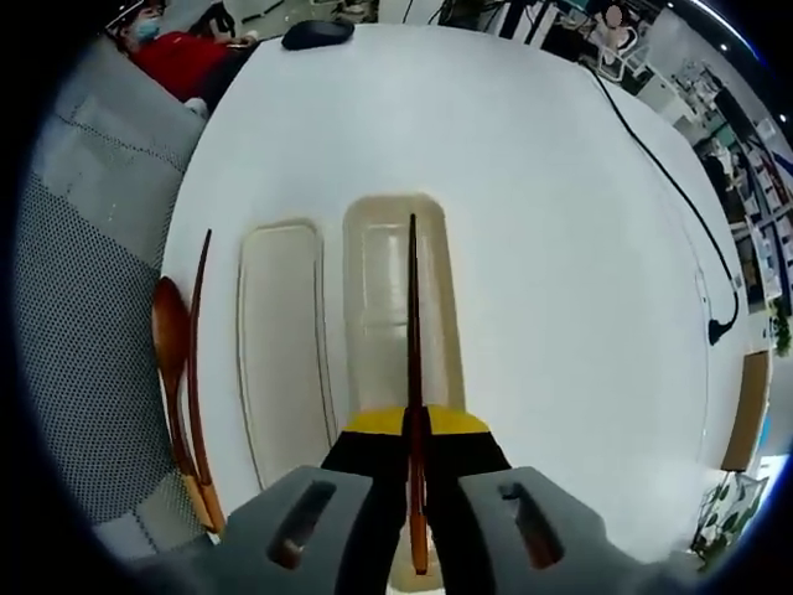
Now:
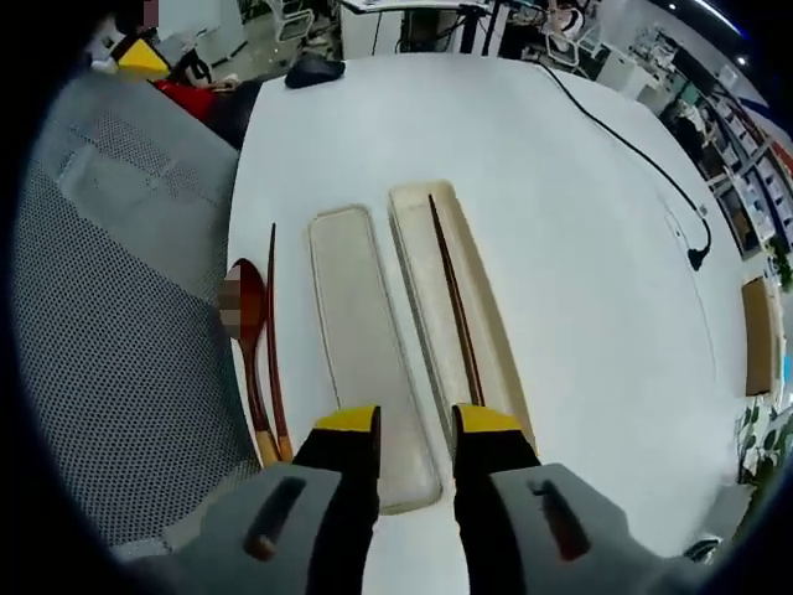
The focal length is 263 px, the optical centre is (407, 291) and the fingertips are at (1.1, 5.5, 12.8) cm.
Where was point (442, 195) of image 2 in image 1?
[425, 218]
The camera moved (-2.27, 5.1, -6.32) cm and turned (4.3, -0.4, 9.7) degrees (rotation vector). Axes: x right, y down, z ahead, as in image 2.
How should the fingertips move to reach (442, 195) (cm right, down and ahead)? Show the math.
Same point in image 1: (425, 218)
Lens distortion: too large to triangulate
Depth by eye ≈ 20.8 cm
Right of the camera ≈ 3.0 cm
Down from the camera ≈ -8.1 cm
From the fingertips = (right, down, depth) - fingertips = (3.0, -8.1, 20.8) - (1.1, 5.5, 12.8) = (1.9, -13.6, 8.0) cm
Would closing now pinch that exact spot? no
